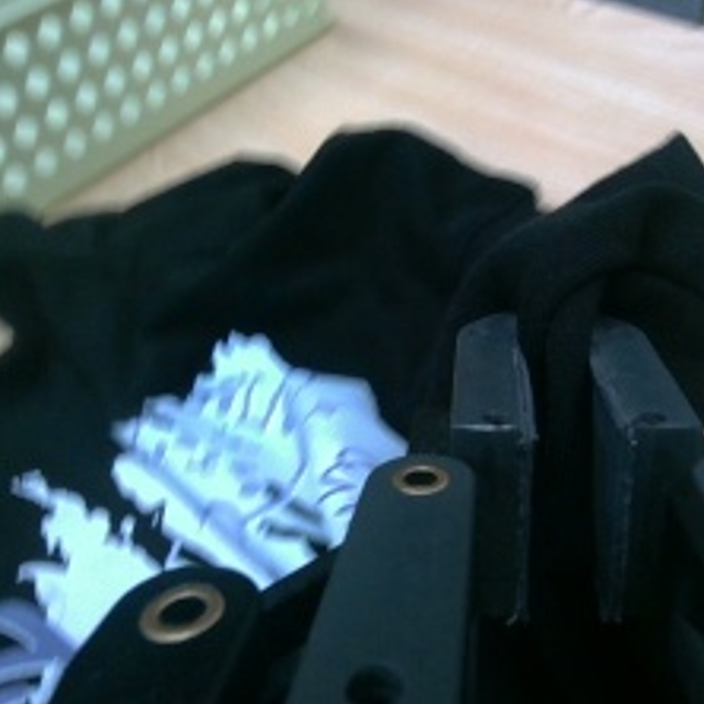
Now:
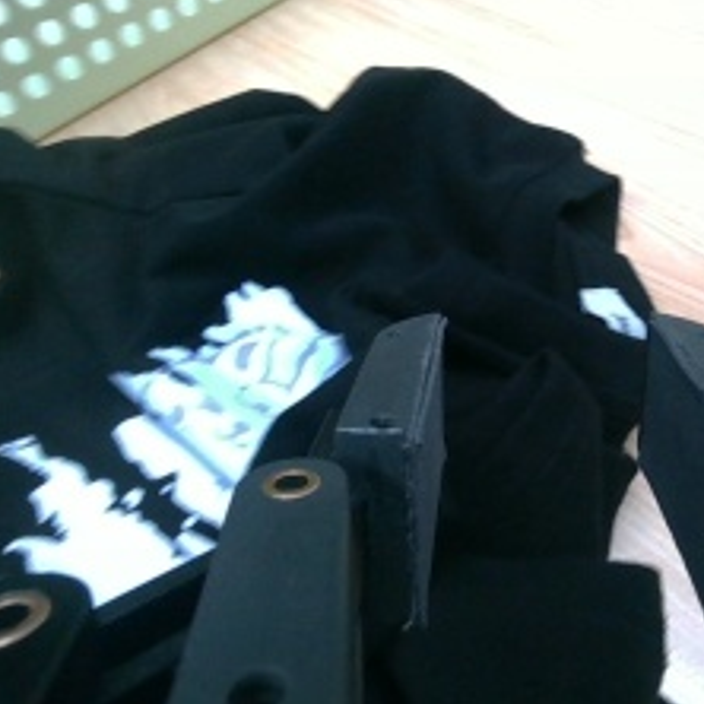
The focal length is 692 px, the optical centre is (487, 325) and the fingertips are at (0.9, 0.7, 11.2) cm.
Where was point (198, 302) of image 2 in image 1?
[188, 353]
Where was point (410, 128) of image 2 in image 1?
[374, 185]
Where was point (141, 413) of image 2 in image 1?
[134, 451]
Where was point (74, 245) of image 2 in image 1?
[79, 306]
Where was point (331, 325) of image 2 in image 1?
[304, 366]
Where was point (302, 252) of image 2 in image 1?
[280, 303]
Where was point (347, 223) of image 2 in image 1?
[318, 275]
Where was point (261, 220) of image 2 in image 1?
[242, 277]
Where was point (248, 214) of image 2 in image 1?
[231, 271]
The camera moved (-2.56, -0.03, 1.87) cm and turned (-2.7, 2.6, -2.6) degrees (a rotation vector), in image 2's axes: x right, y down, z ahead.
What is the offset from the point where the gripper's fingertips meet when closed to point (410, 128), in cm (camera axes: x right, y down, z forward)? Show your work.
Match in image 1: (374, 185)
Lens distortion: small
Without the rotation = (374, 185) rotated by (2.7, -2.6, 2.6) degrees = (347, 144)
Shift in x = 347 - 410 = -63 px
Pixels from centre = 347 - 487 = -140 px
Depth = (focal length * move right - pixels from centre * move ahead) / shift = (692 * (-2.56) - (-140) * 1.87) / (-63) = (-1771.52 - (-261.8)) / (-63) = -1509.72 / (-63) = 24.0 cm
Right of the camera = (x - centre x) * depth / focal length = (410 - 487) * 24.0 / 692 = -2.7 cm
Down from the camera = (y - centre y) * depth / focal length = (128 - 325) * 24.0 / 692 = -6.8 cm
From the fingertips = (right, down, depth) - fingertips = (-2.7, -6.8, 24.0) - (0.9, 0.7, 11.2) = (-3.6, -7.5, 12.8) cm
Between the fingers? no
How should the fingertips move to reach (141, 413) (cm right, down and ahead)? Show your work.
Match in image 1: (134, 451)
Lens distortion: small
Without the rotation = (134, 451) rotated by (2.7, -2.6, 2.6) degrees = (91, 403)
Shift in x = 91 - 141 = -50 px
Pixels from centre = 91 - 487 = -396 px
Depth = (focal length * move right - pixels from centre * move ahead) / shift = (692 * (-2.56) - (-396) * 1.87) / (-50) = (-1771.52 - (-740.52)) / (-50) = -1031 / (-50) = 20.6 cm
Right of the camera = (x - centre x) * depth / focal length = (141 - 487) * 20.6 / 692 = -10.3 cm
Down from the camera = (y - centre y) * depth / focal length = (413 - 325) * 20.6 / 692 = 2.6 cm
From the fingertips = (right, down, depth) - fingertips = (-10.3, 2.6, 20.6) - (0.9, 0.7, 11.2) = (-11.2, 1.9, 9.4) cm
Between the fingers? no
